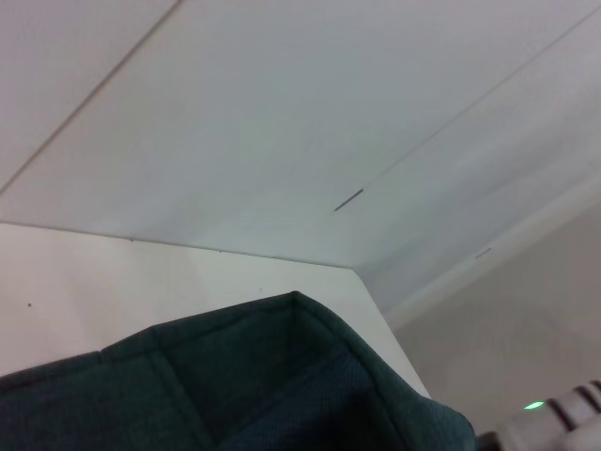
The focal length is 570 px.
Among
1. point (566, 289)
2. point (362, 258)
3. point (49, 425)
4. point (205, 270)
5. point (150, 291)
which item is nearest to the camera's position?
point (49, 425)

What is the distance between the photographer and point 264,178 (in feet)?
1.709

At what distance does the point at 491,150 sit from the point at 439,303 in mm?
776

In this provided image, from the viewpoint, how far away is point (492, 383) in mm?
1373

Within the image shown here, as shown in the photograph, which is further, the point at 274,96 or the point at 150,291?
the point at 150,291

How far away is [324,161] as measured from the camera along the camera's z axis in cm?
53.9

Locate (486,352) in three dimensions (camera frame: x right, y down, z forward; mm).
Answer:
(462, 300, 1384)

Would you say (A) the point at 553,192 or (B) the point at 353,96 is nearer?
(B) the point at 353,96

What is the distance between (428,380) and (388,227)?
76.7 centimetres

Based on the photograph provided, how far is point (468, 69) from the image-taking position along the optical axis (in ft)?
1.669

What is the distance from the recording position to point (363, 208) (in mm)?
696

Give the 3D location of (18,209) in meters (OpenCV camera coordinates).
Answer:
(-0.194, -0.013, 0.406)

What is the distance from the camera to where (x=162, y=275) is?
1.717ft

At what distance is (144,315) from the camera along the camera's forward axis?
1.556 feet

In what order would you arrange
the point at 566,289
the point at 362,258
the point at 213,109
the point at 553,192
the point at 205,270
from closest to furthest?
the point at 213,109 < the point at 205,270 < the point at 362,258 < the point at 553,192 < the point at 566,289

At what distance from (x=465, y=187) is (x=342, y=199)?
0.789ft

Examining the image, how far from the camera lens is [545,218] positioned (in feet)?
3.922

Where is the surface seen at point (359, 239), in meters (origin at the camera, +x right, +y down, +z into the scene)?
(0.090, 0.015, 0.792)

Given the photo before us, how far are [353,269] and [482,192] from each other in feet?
0.744

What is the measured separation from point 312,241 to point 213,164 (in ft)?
0.911

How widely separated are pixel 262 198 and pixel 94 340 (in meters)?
0.209

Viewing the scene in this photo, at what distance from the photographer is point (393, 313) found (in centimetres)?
132.2
